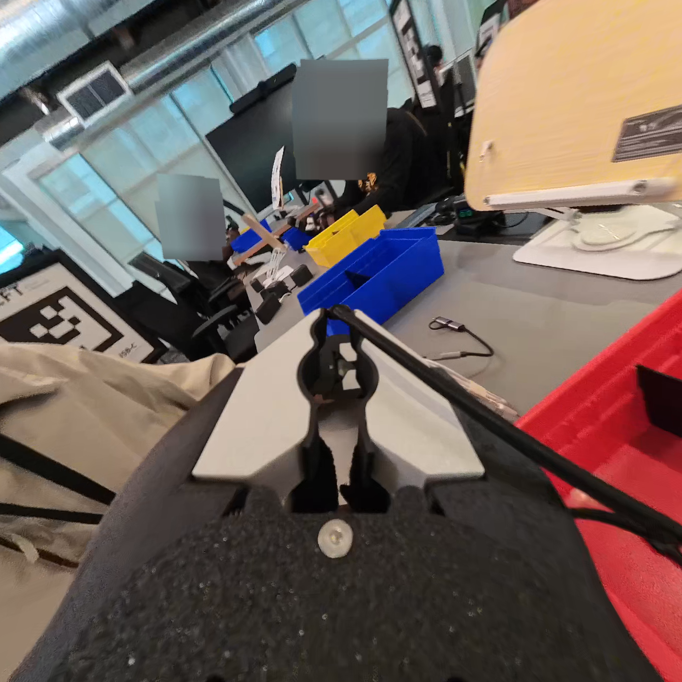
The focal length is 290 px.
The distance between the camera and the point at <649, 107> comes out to 0.284 m.
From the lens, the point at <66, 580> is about 0.248 m away.
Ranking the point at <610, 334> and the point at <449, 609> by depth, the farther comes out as the point at <610, 334>.
